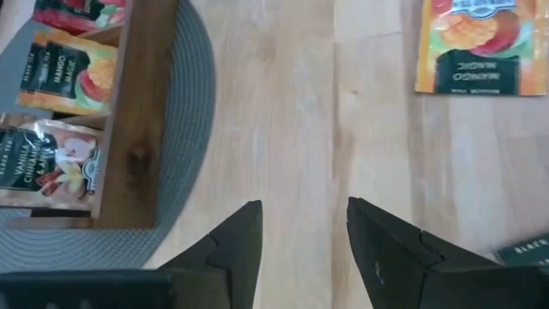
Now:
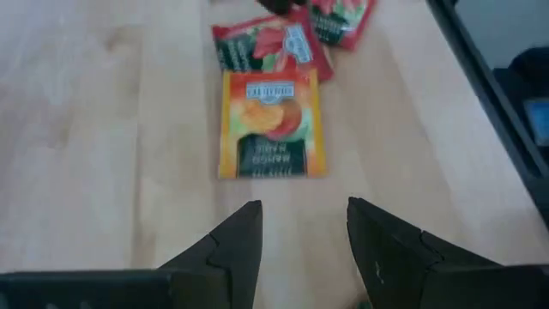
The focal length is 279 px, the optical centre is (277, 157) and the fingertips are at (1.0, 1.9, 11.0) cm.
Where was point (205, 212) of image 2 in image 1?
[399, 123]
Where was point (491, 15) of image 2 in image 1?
out of view
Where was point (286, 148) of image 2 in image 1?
[496, 65]
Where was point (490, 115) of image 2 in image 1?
out of view
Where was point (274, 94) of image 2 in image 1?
[488, 5]
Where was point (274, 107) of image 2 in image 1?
[486, 20]
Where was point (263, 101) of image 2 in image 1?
[473, 14]
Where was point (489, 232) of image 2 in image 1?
out of view
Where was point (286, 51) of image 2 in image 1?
out of view
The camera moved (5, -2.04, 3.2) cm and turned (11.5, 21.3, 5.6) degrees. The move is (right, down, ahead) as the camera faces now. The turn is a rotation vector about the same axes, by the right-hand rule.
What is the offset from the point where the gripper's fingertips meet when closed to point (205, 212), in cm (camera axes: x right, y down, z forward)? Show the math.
In image 1: (399, 123)
Lens distortion: small
Without the rotation = (399, 123) rotated by (-11.5, -21.3, -5.6) degrees = (287, 174)
Shift in x = 287 − 205 = 82 px
Pixels from centre = 287 − 277 = 10 px
Depth = (focal length × move right − pixels from centre × move ahead) / shift = (279 × 5 − 10 × 3.2) / 82 = (1395 − 32) / 82 = 1363 / 82 = 16.6 cm
Right of the camera = (x − centre x) × depth / focal length = (205 − 277) × 16.6 / 279 = -4.3 cm
Down from the camera = (y − centre y) × depth / focal length = (212 − 157) × 16.6 / 279 = 3.3 cm
Offset = (right, down, depth) − fingertips = (-4.3, 3.3, 16.6) − (1.0, 1.9, 11.0) = (-5.3, 1.4, 5.6) cm
Between the fingers? no
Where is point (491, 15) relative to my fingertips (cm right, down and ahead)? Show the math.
In image 1: out of view, so can't triangulate
Depth by eye ≈ 22.0 cm
Right of the camera ≈ 17.1 cm
Down from the camera ≈ -11.4 cm
Offset = (right, down, depth) − fingertips = (17.1, -11.4, 22.0) − (1.0, 1.9, 11.0) = (16.1, -13.3, 11.0) cm
Between the fingers? no
